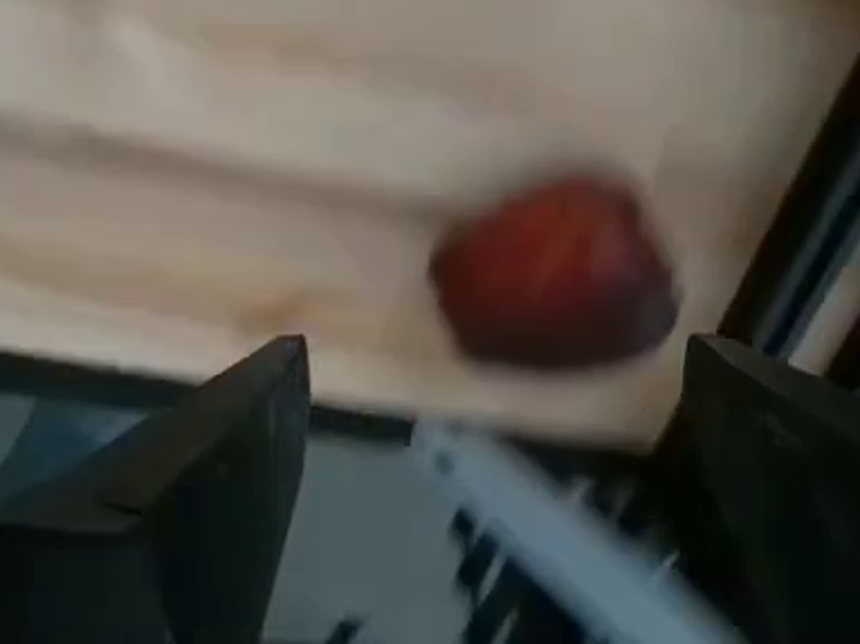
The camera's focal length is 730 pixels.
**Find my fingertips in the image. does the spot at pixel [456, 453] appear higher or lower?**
In the image, the spot at pixel [456, 453] appears lower than the fingertips.

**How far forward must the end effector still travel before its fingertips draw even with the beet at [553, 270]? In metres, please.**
The beet at [553, 270] lies ahead of the gripper tips, along the gripper axis, by 0.117 m.

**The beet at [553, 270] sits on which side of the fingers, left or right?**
Aligning the TCP with the beet at [553, 270] requires a shift to the right.

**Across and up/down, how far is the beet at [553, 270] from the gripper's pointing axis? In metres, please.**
Aligning the claw with the beet at [553, 270] in the end effector's frame takes 0.024 m right and 0.033 m down.

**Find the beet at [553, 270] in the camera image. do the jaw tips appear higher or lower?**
The jaw tips are lower in the camera image.

